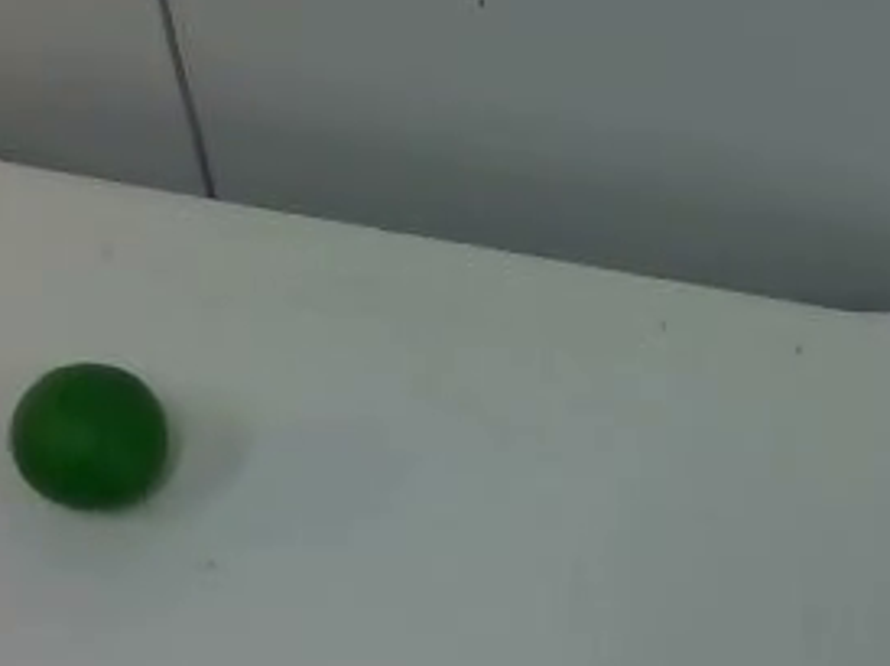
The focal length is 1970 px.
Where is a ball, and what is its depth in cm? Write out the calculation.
Position in the image: (89, 433)
Opposite edges: (8, 436), (173, 436)
Apparent size = 173 - 8 = 165 px
Real size ~ 4.7 cm
Depth = focal length * real size / apparent size = 1970 * 4.7 / 165 = 56.1 cm
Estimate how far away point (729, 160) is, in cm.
65.0
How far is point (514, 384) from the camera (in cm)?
63.3
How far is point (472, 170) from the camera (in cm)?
68.5
